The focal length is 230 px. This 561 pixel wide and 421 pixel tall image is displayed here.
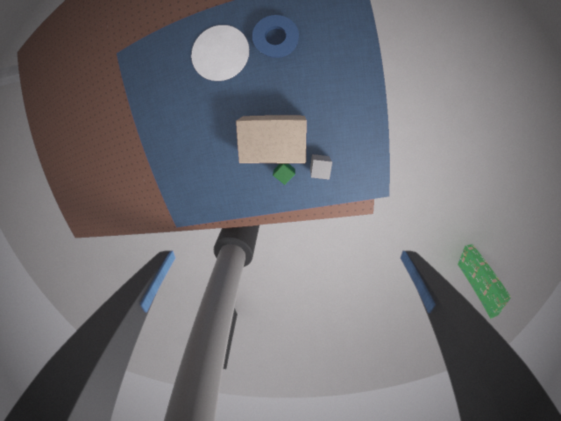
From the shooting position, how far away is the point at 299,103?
350mm

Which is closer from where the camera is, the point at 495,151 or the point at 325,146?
the point at 325,146

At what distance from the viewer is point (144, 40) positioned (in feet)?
0.944

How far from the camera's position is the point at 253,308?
1.738m

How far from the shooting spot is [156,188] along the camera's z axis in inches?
17.46

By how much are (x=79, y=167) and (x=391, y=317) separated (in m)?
2.276

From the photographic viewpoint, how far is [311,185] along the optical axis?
0.424 m

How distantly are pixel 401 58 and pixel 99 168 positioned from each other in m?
1.213

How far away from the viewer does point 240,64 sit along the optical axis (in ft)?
1.036

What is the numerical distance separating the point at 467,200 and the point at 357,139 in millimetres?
1323

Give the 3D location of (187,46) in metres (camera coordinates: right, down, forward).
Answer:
(-0.156, -0.275, 0.300)

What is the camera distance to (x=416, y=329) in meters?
1.917

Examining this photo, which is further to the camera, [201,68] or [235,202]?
[235,202]

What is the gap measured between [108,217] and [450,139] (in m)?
1.507

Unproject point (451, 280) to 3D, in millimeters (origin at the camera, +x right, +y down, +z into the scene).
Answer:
(1441, 586, 1528)

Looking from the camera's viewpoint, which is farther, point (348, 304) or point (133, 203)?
point (348, 304)

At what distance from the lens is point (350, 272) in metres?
1.482
